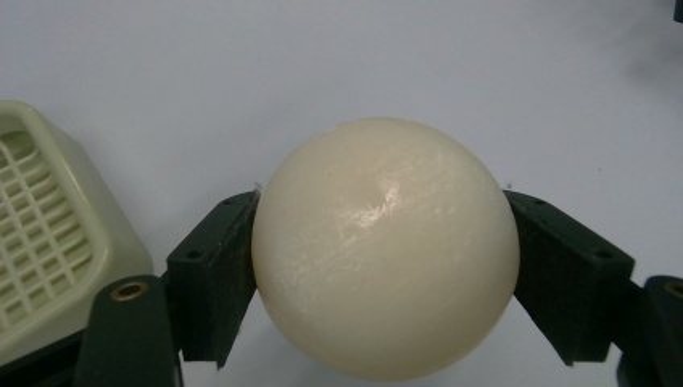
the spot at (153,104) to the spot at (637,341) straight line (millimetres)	241
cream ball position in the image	(384,249)
